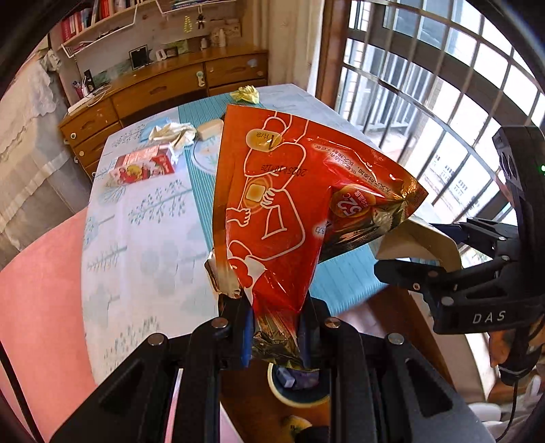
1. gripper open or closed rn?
closed on the wrapper
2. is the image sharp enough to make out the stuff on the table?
Yes, it's reasonably sharp and the tabletop items are easy to make out.
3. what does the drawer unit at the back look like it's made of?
It looks like brown wood.
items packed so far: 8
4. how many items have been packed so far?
8 items
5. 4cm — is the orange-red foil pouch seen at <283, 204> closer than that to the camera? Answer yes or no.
no
